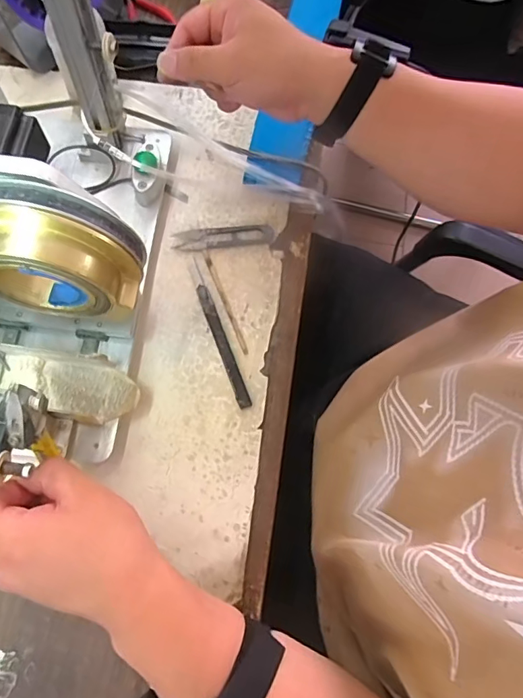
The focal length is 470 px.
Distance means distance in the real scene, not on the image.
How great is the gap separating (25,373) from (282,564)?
341 millimetres

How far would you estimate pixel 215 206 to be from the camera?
0.489 m

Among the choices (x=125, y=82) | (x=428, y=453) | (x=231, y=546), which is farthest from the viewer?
(x=125, y=82)

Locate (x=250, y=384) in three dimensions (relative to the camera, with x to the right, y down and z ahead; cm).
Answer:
(-1.3, 3.3, 44.0)

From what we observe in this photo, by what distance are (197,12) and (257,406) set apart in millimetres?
326

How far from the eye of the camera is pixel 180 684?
28.6 centimetres

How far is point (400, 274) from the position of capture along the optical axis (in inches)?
23.60

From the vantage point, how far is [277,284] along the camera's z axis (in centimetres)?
46.7

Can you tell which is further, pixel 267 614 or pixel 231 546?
pixel 267 614

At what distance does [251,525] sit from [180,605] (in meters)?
0.116

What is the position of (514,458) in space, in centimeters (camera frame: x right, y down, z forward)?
(14.4, 6.3, 28.6)

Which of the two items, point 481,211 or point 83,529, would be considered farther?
point 481,211

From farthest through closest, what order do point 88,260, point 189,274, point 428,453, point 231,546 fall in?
point 189,274, point 231,546, point 428,453, point 88,260

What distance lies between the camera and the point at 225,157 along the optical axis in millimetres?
494

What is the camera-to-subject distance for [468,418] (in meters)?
0.325

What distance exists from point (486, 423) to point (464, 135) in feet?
0.732

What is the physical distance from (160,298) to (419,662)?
348mm

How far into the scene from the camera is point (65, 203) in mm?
254

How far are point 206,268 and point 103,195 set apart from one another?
130mm

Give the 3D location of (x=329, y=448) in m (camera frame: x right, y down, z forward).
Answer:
(0.060, 0.092, 0.446)

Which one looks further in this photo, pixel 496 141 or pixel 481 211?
pixel 481 211

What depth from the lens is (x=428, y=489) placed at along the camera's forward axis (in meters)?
0.330

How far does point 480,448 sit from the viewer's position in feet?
1.018
